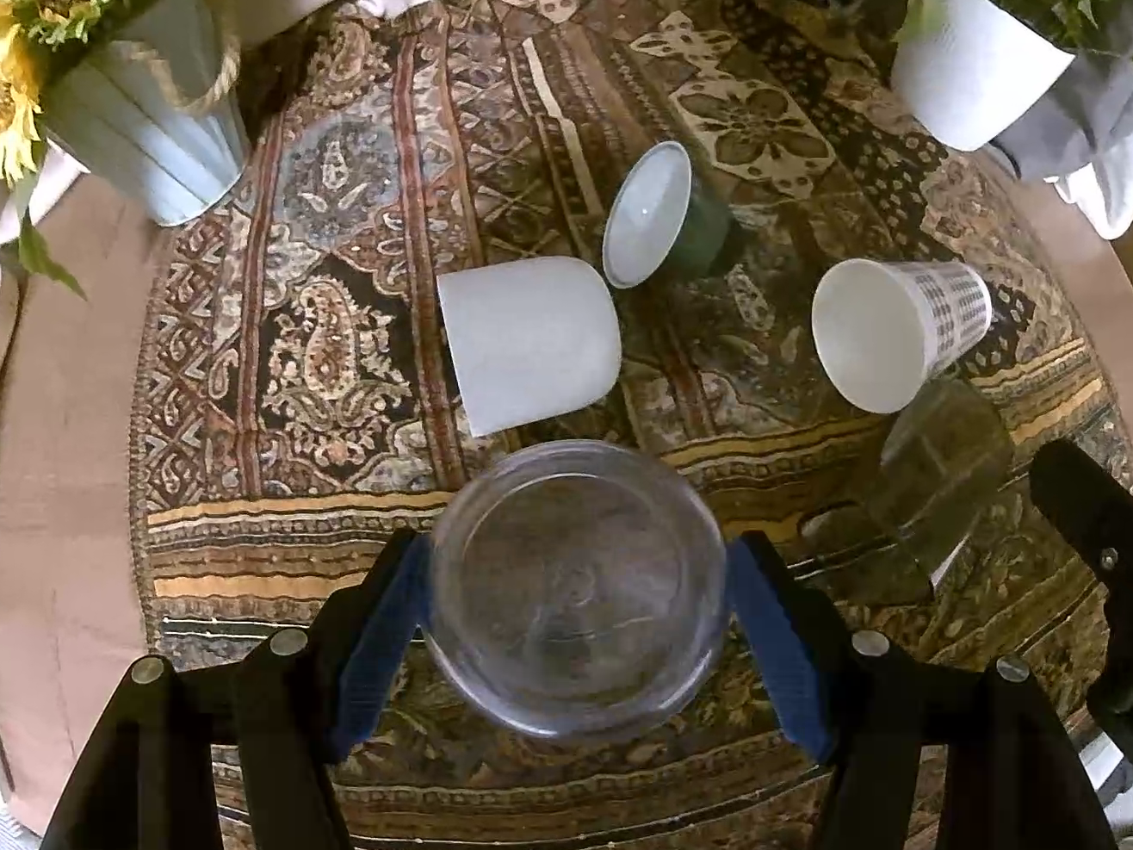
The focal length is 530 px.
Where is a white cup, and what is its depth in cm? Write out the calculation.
Pixel: (534, 340)
Opposite edges: (451, 358), (616, 317)
Span in the image = √((616 - 451)² + (358 - 317)²) = 170 px
Actual span ≈ 6.4 cm
Distance from the camera = focal length · actual span / span in the image = 530 · 6.4 / 170 = 20.0 cm
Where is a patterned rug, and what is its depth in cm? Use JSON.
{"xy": [472, 130], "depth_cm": 30.2}
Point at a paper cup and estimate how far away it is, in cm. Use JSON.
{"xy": [888, 325], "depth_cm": 20.4}
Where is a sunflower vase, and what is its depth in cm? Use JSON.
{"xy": [189, 164], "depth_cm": 24.7}
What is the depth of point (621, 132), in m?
0.31
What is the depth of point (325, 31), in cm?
32.3
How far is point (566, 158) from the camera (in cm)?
29.8
